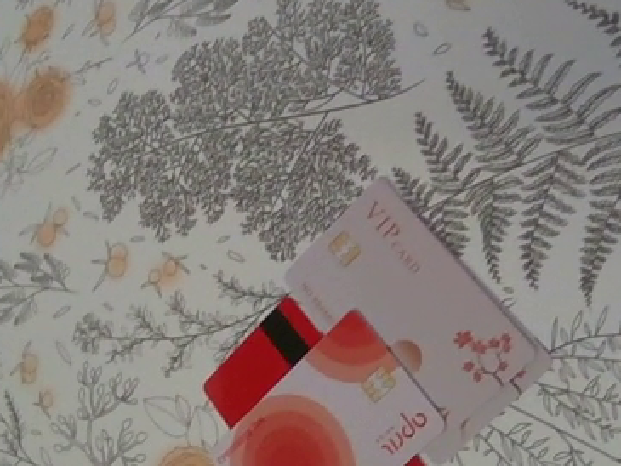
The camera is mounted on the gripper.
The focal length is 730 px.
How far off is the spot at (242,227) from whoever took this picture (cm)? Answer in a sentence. The camera is 29.7 cm from the spot at (242,227).
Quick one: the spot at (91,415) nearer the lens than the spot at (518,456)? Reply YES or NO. NO
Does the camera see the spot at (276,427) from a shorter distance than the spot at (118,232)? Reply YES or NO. YES
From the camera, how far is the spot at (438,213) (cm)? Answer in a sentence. The camera is 25.7 cm from the spot at (438,213).
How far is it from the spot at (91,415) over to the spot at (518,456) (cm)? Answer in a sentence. It's about 18.5 cm.
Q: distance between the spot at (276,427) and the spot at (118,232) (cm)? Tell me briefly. Around 11.7 cm, point to point.
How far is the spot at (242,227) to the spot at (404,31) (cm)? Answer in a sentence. The distance is about 9.8 cm.
